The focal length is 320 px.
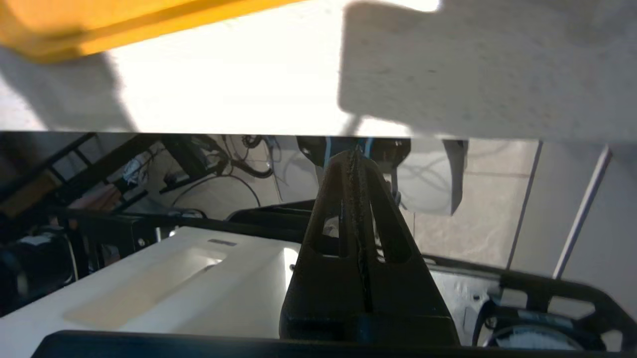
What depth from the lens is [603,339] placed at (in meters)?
0.274

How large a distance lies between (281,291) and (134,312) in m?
0.146

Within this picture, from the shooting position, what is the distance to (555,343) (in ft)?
0.875

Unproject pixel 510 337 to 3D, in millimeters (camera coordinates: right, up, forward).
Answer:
(168, -137, 279)

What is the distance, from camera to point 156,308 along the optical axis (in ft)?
0.876

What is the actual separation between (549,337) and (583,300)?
4.7 cm

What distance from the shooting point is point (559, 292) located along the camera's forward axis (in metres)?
0.283

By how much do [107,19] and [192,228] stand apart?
0.986 feet

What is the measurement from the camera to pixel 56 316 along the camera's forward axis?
256mm

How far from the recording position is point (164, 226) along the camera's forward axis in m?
0.453

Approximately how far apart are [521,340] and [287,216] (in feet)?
1.016

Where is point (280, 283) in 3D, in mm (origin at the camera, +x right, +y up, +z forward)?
(-43, -116, 364)

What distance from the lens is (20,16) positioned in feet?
0.669

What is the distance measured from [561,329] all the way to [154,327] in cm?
33.5

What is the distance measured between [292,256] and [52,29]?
28.3 centimetres

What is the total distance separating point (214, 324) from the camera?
27.4cm

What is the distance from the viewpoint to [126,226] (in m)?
0.462

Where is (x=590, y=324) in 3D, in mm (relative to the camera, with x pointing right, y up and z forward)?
(233, -124, 273)
